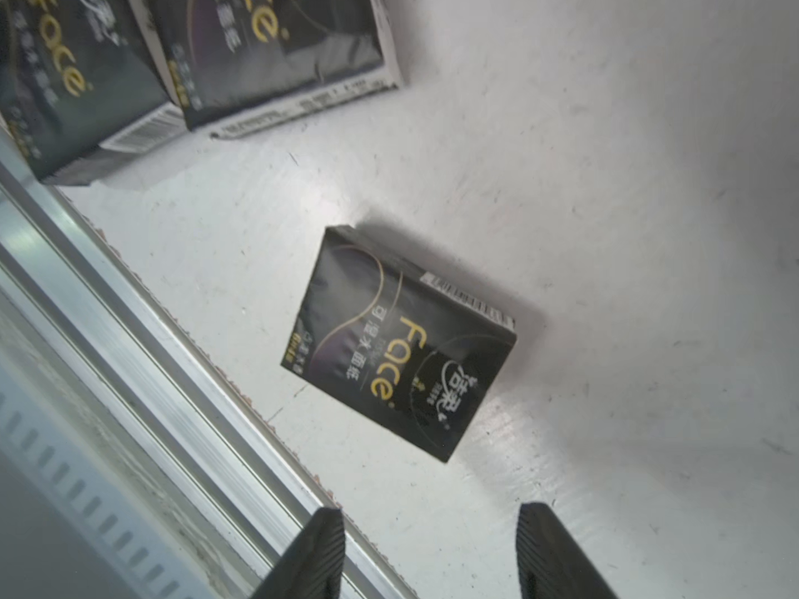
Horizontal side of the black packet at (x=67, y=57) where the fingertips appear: right
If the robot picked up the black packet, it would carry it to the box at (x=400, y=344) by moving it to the right in the frame.
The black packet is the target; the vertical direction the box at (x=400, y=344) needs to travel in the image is up.
